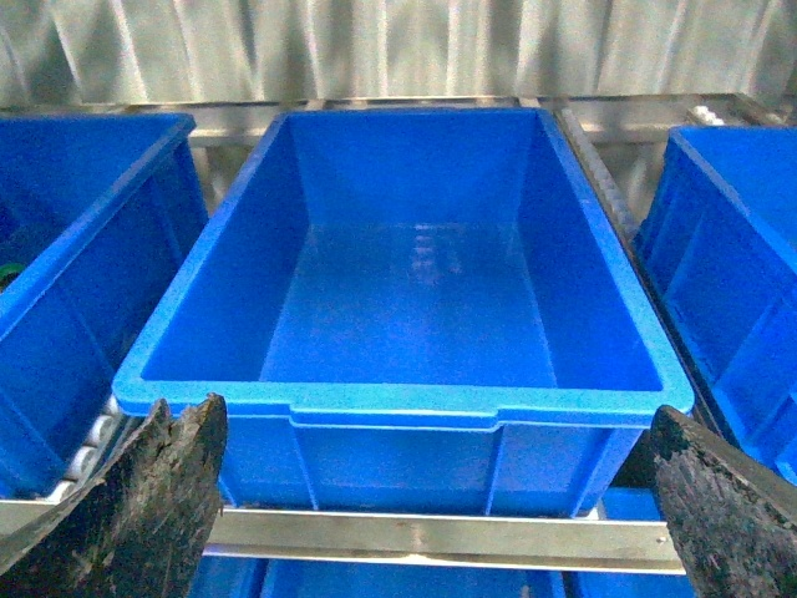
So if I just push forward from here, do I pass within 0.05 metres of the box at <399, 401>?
no

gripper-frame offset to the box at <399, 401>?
0.008 metres to the left, 0.122 metres down and 0.145 metres forward

